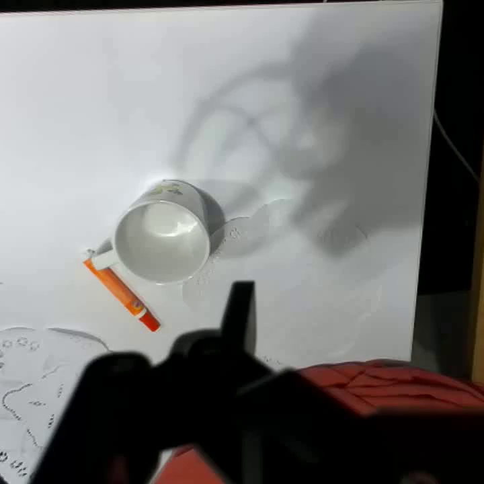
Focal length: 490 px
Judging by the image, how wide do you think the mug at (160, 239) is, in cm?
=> 10.4 cm.
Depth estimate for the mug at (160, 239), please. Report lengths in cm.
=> 56.4 cm.
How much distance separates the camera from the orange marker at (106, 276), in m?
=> 0.592 m.
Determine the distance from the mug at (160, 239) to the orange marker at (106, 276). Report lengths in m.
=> 0.089 m.
